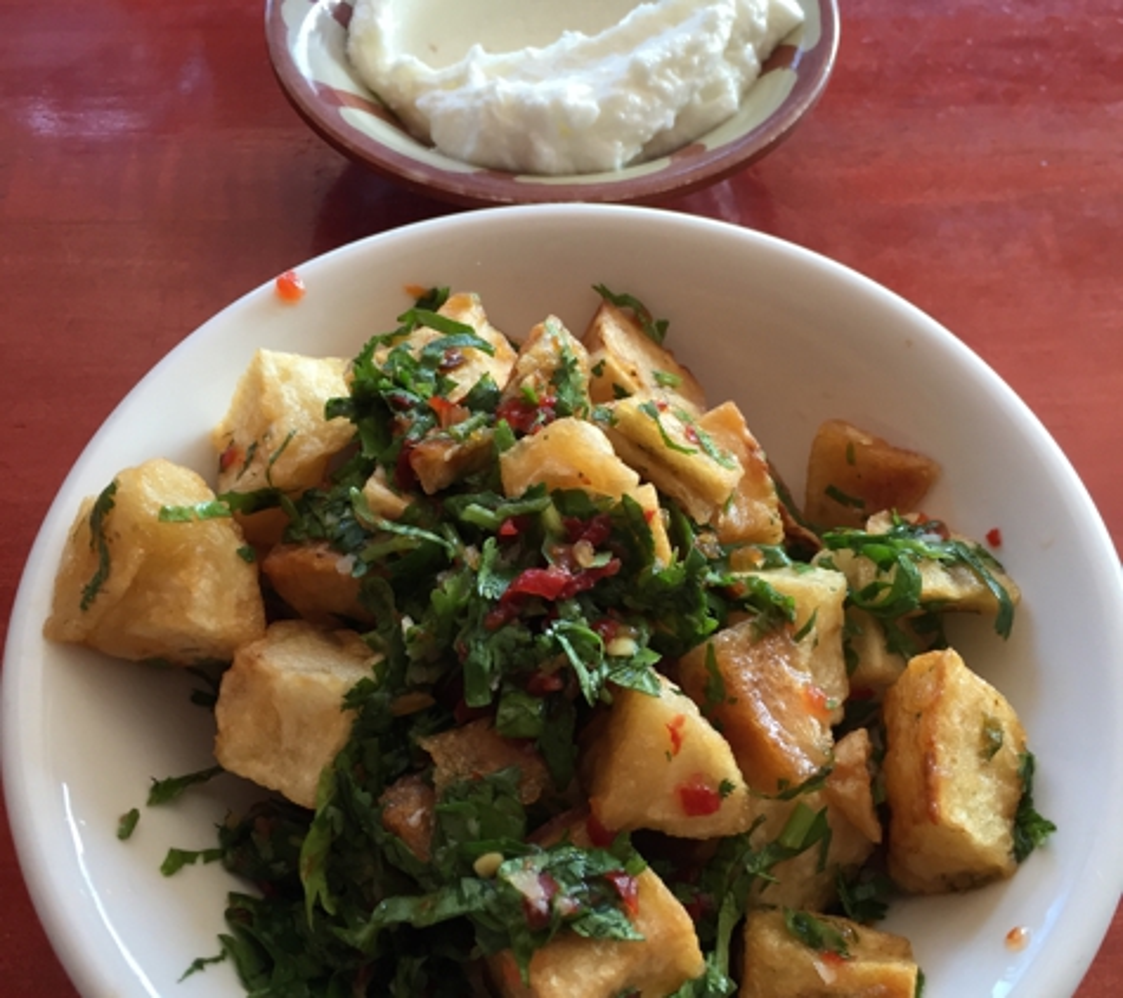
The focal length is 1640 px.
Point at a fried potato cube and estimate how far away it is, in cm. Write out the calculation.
Location: (949, 776)
Edge pixels: (946, 651), (953, 890)
Apparent size = √((953 - 946)² + (890 - 651)²) = 239 px
True size ≈ 3.7 cm
Depth = focal length · true size / apparent size = 1640 · 3.7 / 239 = 25.4 cm
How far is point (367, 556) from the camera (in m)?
0.264
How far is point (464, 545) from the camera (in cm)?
26.3
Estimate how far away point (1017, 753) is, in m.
0.261
